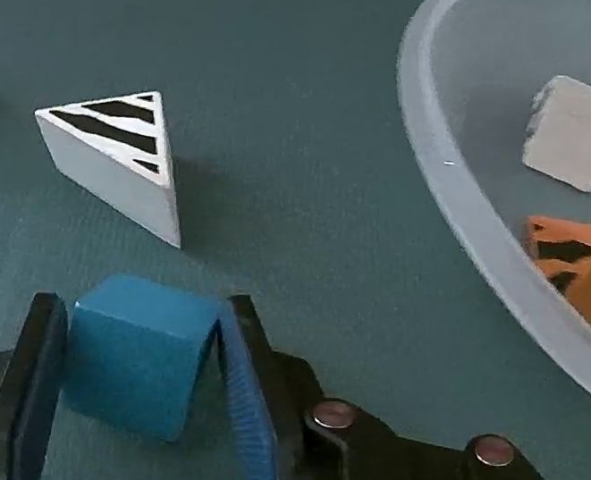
- What is the true 3D distance from point <54, 349> to point <541, 133> in inches? Answer in a sentence.
- Measured in 3D, the distance from point <54, 349> to point <541, 133> is 6.3 inches.
- Give me the range from the camera to point <180, 376>. (in inches) Answer in a sentence.
- Seen from the camera, point <180, 376> lies at a depth of 4.5 inches.
- ok so point <172, 205> and point <541, 133>, which one is further away from the camera in this shot
Answer in a sentence.
- In terms of distance to the camera, between point <172, 205> and point <541, 133> the larger belongs to point <541, 133>.
- Estimate the true distance between point <119, 348> and point <180, 376>. (in inches) Answer in a sentence.
- A straight line from point <119, 348> to point <180, 376> would be 0.6 inches long.
